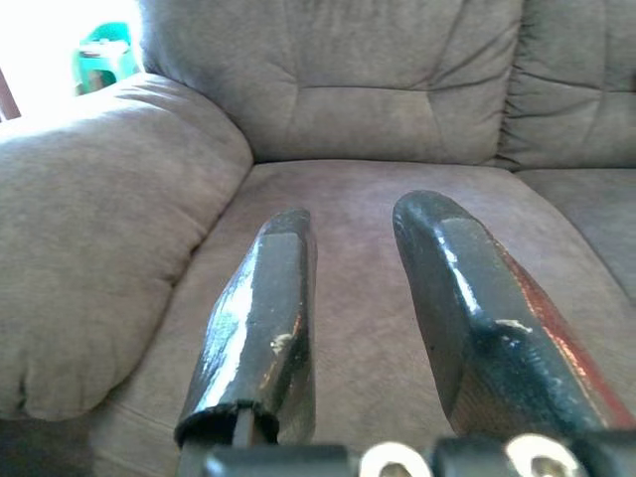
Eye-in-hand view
1. Is it the spot at (175, 125) or the spot at (25, 167) that's closer to the camera? Reply in plain English.
The spot at (25, 167) is in front.
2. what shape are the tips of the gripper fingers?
rounded and blunt
3. How long would a straight line from the spot at (25, 167) to the seat cushion near (368, 229) be in inches? Reply in plain English.
Close to 13.9 in.
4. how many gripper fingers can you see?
there are two gripper fingers.
5. At what distance from the camera does the spot at (312, 136) appear in inches? Reply in plain English.
27.3 in or so.
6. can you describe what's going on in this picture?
a gripper with two dark, shiny fingers is held open in front of an empty grayish-brown couch. the couch has a big padded armrest on the left, and there's something green in the bright area behind it.
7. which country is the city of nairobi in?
nairobi is in kenya.
